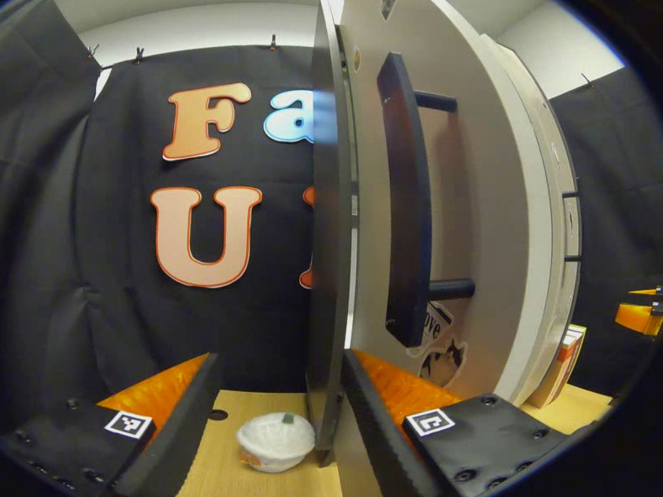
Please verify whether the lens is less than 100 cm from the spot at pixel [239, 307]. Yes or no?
Yes.
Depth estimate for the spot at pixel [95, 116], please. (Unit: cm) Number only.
49.0
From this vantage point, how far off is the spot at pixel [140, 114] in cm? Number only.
58.4
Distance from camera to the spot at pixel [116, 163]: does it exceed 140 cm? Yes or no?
No.
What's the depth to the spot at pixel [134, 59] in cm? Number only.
58.6
